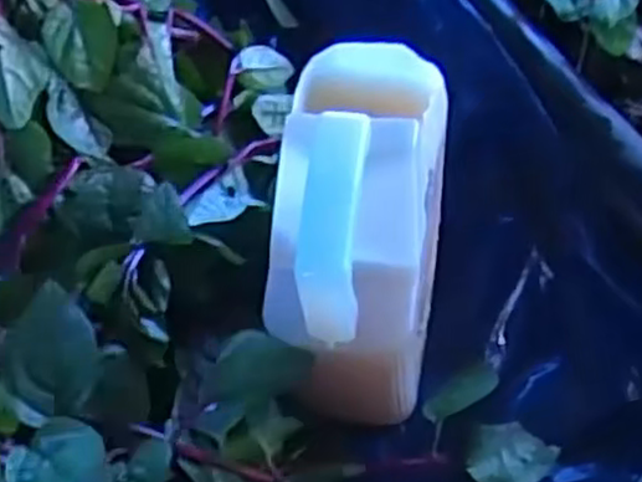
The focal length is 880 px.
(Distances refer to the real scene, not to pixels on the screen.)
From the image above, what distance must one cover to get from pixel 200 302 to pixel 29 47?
222 millimetres

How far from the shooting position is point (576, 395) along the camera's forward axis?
2.326 feet

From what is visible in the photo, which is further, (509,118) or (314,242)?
(509,118)

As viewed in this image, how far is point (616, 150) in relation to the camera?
0.71m

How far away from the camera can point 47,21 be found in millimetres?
601

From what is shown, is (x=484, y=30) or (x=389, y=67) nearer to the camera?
(x=389, y=67)

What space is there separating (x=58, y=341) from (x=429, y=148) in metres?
0.27

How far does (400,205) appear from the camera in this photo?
0.53 meters

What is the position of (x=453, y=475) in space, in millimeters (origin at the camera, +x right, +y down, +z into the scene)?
(100, 176, 656)

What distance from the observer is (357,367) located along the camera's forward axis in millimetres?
576

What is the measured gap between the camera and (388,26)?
80.7 centimetres

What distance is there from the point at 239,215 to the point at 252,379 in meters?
0.15

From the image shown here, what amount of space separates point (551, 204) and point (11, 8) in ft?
1.45

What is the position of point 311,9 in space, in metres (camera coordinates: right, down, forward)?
(-0.010, -0.226, 0.857)

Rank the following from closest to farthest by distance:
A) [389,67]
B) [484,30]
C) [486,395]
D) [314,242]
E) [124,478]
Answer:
[314,242]
[124,478]
[389,67]
[486,395]
[484,30]

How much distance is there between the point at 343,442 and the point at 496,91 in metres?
0.32

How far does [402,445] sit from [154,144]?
11.95 inches

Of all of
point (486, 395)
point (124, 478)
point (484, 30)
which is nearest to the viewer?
point (124, 478)

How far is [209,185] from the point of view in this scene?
680 millimetres

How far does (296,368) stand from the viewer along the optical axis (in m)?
0.58

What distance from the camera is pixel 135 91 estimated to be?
2.225 ft

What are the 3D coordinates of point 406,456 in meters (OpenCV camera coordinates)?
(0.066, 0.166, 0.672)

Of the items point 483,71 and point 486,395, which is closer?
point 486,395
